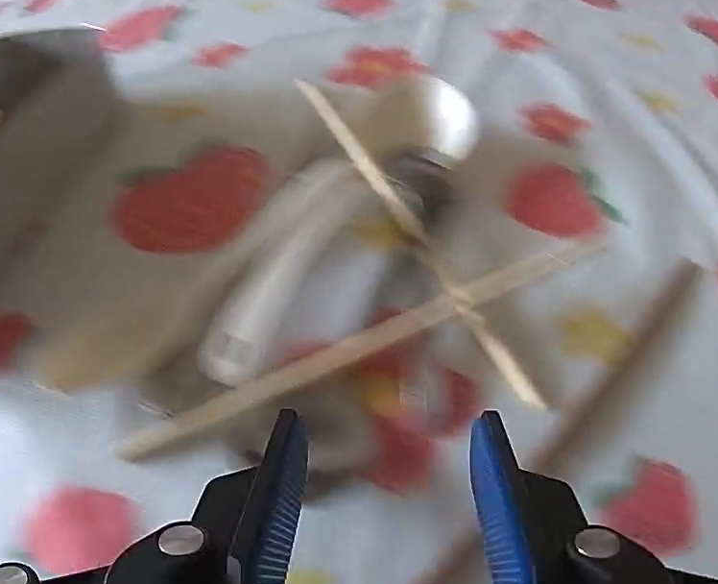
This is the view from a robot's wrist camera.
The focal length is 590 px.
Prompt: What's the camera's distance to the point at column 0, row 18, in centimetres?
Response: Estimated at 49.0 centimetres.

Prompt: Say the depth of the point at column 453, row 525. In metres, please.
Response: The depth is 0.170 metres.

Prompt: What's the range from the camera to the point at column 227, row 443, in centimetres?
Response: About 19.3 centimetres.

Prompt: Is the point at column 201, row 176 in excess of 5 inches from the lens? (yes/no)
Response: yes

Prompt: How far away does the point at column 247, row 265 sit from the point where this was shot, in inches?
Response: 9.4 inches.

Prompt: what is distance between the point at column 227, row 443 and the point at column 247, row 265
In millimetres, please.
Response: About 77 millimetres.

